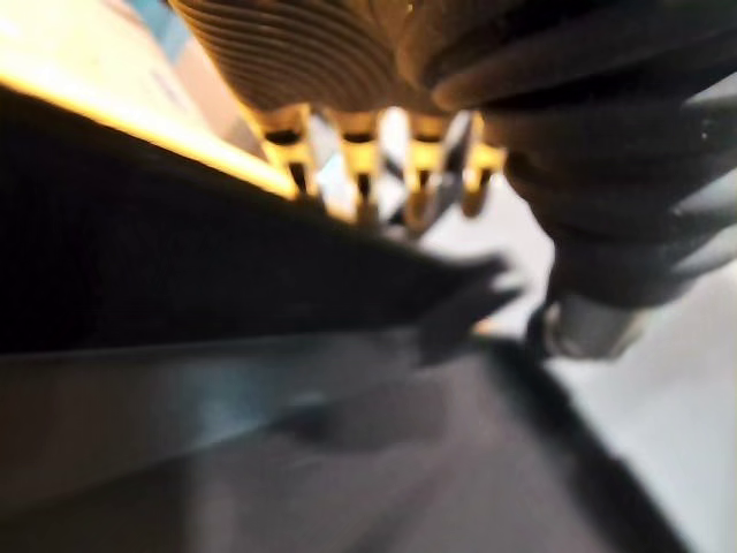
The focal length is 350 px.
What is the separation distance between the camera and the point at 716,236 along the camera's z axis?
0.104 m

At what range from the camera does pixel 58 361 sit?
0.336 ft

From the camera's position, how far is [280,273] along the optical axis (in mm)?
146

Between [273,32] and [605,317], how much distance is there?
0.515 feet

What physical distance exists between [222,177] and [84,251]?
1.54 inches

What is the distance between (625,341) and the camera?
0.171 metres

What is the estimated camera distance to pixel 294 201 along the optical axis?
4.77 inches

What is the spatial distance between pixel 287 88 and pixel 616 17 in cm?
8.3

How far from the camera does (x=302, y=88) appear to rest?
0.104 meters

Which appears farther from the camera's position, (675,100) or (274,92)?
(274,92)

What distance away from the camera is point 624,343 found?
6.79 inches

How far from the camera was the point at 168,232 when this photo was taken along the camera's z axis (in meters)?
0.100

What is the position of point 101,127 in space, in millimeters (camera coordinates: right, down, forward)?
(-61, -35, 76)

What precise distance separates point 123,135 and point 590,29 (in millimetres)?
98

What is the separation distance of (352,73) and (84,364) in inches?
4.58

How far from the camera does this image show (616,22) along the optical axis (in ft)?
0.199

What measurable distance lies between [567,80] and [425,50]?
3.1 centimetres

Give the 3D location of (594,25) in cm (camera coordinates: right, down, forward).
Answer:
(3.8, -4.7, 6.3)

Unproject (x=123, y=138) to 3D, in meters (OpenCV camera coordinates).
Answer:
(-0.058, -0.034, 0.079)

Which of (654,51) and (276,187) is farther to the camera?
(276,187)
